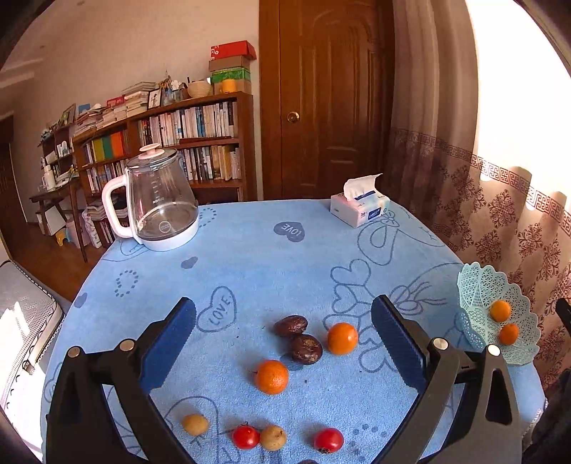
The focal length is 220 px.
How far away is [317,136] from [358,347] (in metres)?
1.284

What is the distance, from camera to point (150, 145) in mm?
354

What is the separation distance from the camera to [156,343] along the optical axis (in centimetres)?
6.7

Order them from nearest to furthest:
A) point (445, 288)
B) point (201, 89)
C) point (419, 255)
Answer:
point (445, 288)
point (419, 255)
point (201, 89)

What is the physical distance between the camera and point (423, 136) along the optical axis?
2.605 feet

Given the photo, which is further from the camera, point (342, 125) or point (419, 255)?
point (342, 125)

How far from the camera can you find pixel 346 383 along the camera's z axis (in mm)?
202

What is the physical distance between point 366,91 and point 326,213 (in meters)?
1.073

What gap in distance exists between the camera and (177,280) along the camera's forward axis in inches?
13.22

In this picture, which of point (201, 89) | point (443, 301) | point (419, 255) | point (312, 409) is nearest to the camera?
point (312, 409)

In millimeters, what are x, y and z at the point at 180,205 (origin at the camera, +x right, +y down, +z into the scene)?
(-210, -61, 409)

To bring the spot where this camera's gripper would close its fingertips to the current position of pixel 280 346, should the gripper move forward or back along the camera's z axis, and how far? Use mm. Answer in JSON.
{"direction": "forward", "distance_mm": 120}

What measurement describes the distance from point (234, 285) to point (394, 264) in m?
0.287

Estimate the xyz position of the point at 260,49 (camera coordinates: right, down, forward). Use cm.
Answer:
(-14.4, -114.6, 99.1)

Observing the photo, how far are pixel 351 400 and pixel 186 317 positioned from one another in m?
0.207

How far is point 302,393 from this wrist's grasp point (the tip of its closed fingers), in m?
0.156

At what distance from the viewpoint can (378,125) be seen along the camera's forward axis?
3.863ft

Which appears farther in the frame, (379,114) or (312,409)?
(379,114)

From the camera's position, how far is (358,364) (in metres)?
0.223

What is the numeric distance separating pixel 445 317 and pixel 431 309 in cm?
3.0

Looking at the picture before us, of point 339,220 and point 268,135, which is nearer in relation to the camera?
point 339,220

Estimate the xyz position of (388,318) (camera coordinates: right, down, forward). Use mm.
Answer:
(49, 39, 89)

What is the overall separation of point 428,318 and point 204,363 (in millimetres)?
321

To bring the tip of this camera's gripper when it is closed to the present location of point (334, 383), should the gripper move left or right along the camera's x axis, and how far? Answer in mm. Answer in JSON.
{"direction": "right", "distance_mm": 58}

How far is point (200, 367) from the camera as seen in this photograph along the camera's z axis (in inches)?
8.57

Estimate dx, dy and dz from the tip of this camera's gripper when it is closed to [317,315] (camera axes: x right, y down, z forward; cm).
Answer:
(4.8, 7.7, 16.0)

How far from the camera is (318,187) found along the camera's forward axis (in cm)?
144.2
